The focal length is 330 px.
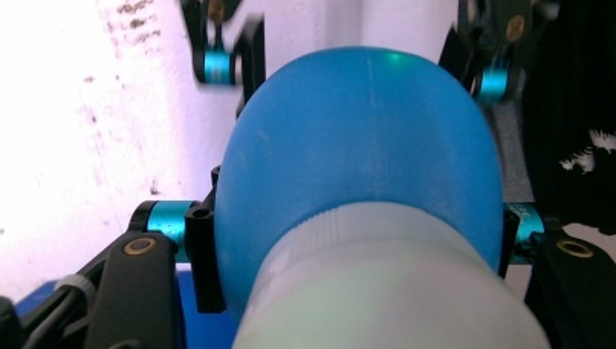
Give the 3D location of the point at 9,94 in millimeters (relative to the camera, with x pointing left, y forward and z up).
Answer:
(244, 270, 66)

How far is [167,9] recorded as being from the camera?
24.8 cm

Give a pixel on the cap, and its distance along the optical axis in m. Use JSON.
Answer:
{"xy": [381, 299], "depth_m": 0.054}

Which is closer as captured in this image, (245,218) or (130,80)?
(245,218)

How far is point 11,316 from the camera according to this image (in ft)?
0.216

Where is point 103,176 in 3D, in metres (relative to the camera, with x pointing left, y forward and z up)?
(0.179, 0.288, -0.002)

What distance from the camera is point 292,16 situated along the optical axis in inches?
9.75

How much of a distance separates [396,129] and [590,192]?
15.42 inches

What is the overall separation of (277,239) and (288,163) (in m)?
0.019

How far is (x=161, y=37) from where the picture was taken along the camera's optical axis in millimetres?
254

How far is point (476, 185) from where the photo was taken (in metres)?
0.084

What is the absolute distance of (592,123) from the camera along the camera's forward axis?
0.318 m

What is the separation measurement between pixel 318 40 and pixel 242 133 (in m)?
0.187

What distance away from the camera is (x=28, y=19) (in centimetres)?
25.3

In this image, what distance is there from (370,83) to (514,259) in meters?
0.068

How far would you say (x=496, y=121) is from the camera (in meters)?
0.371

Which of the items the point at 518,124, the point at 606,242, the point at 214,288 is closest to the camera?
the point at 214,288

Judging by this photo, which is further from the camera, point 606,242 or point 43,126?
point 606,242
